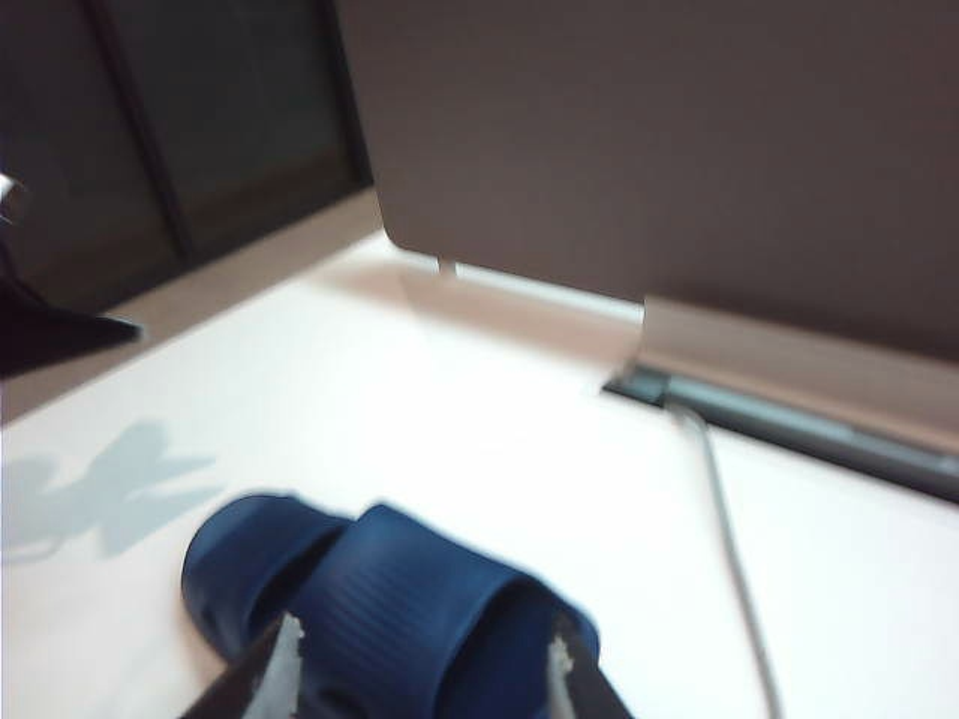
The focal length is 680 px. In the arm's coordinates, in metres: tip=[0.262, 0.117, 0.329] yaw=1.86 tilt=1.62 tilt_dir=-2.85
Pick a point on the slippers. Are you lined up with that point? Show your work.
Slippers: at (436, 601)
Where the gripper would land if it went straight down: below the picture
Gap right in the picture: about -0.039 m
Gap up in the picture: about 0.181 m
Picture right, in the arm's axes = (cos(yaw), sin(yaw)) = (cos(1.86), sin(1.86)) = (-0.285, 0.958)
Picture up, in the arm's axes = (-sin(yaw), cos(yaw)) = (-0.958, -0.285)
Move = gap right * picture right + gap up * picture up = -0.039 * (-0.285, 0.958) + 0.181 * (-0.958, -0.285) = (-0.162, -0.089) m
Goal = tip + move = (0.262, 0.117) + (-0.162, -0.089) = (0.100, 0.028) m
Distance to move = sqrt((-0.162)^2 + (-0.089)^2) = 0.185 m
Lined up (within 0.02 m)? 0.185 >= 0.02, so no
